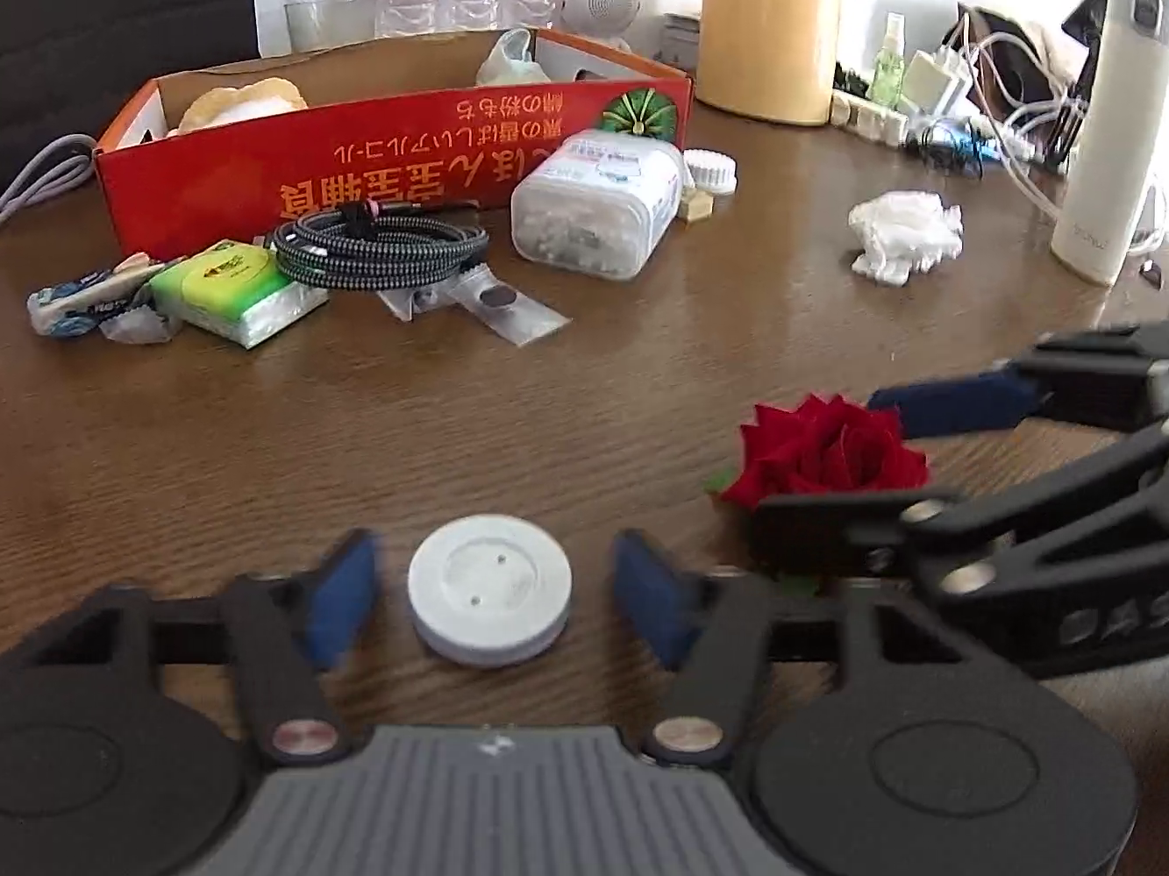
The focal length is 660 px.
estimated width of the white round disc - 3.9 centimeters
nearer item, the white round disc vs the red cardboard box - the white round disc
